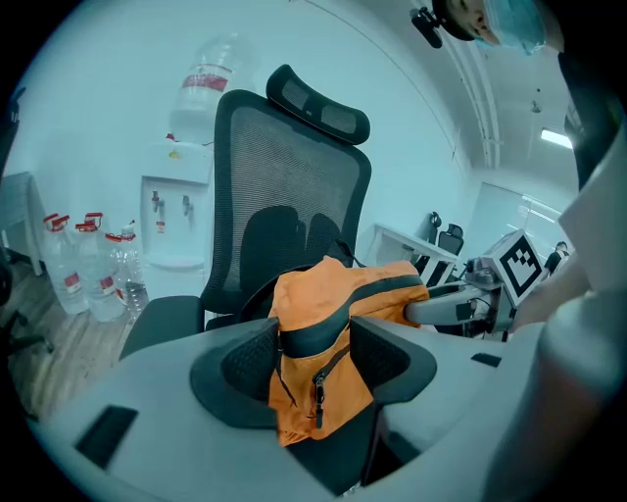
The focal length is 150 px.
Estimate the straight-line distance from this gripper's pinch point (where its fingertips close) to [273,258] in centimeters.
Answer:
28.1

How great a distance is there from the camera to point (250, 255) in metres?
0.33

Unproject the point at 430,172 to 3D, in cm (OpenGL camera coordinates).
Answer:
(134.1, 85.8, -132.5)

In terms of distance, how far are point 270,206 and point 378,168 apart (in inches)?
40.85

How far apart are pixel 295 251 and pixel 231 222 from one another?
7.08 inches

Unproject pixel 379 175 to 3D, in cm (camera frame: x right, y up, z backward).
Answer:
(52.1, 56.7, -104.2)

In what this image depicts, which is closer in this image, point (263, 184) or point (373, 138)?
point (263, 184)

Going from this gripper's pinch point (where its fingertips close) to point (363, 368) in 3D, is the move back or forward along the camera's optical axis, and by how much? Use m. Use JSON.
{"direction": "back", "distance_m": 0.037}

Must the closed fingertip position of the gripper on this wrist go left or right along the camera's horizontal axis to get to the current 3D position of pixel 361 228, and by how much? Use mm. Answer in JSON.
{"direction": "right", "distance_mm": 385}

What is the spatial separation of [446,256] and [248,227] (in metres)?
1.20

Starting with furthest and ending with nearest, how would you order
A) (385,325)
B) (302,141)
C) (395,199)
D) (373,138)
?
(395,199) > (373,138) > (302,141) > (385,325)

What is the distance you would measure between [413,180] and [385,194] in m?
0.47

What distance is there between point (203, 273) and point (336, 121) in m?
0.73

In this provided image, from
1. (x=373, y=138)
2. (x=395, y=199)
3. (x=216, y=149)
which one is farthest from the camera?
(x=395, y=199)

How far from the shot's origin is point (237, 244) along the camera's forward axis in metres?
0.31

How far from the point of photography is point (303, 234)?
406 millimetres

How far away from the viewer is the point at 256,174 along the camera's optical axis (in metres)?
0.32

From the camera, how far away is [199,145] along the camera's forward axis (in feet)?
1.25

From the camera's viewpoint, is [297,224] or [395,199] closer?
[297,224]

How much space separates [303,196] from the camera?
0.39 metres

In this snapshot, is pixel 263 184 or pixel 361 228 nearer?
pixel 263 184

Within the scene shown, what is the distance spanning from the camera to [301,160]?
1.228 ft

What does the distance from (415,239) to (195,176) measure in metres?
1.27

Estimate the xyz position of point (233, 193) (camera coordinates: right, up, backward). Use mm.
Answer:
(-175, 117, -292)

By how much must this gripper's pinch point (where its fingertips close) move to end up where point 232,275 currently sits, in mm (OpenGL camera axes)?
(-195, -12, -206)

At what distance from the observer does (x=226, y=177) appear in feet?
0.91

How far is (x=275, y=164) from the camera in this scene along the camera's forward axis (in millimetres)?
337
